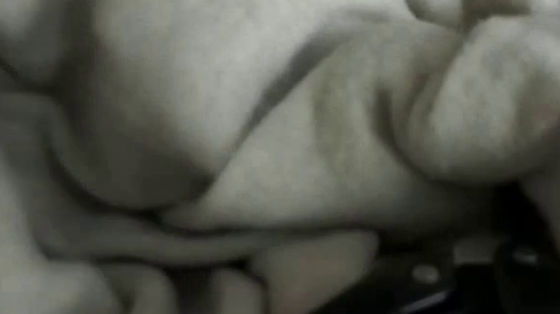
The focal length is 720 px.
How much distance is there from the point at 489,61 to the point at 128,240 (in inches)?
3.15

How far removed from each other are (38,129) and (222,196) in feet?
0.139

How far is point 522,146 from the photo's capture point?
0.403 ft

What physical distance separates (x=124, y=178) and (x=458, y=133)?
0.220 feet

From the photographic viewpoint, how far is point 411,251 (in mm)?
147

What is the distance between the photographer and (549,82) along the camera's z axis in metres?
0.119

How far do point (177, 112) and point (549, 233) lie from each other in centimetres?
7.3

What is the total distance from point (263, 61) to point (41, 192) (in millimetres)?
52

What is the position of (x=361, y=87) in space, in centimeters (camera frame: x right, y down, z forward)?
(1.6, -1.3, 13.7)

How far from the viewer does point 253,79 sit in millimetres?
143

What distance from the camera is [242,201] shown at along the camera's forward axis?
0.462 ft

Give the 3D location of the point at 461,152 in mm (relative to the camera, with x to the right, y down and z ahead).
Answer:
(33, -1, 127)

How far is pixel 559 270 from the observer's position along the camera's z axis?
11.7 cm

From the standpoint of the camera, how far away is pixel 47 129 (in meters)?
0.156

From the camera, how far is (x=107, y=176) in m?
0.151

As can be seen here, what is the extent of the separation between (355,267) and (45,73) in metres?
0.074

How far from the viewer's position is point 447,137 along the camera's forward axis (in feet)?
0.417

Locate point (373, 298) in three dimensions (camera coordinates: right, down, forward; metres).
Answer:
(0.015, 0.022, 0.112)
